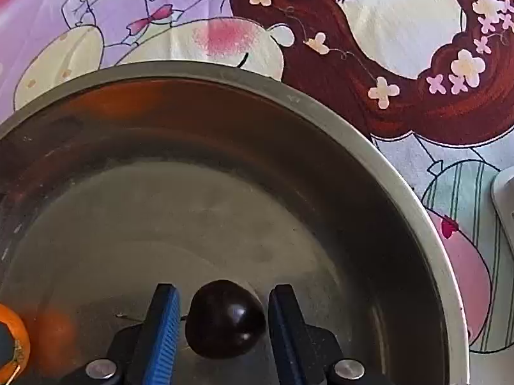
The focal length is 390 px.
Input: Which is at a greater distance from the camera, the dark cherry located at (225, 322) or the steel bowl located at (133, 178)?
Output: The steel bowl sits farther back.
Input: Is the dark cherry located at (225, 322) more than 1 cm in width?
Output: yes
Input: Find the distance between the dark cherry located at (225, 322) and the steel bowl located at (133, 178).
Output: I get 7.6 cm.
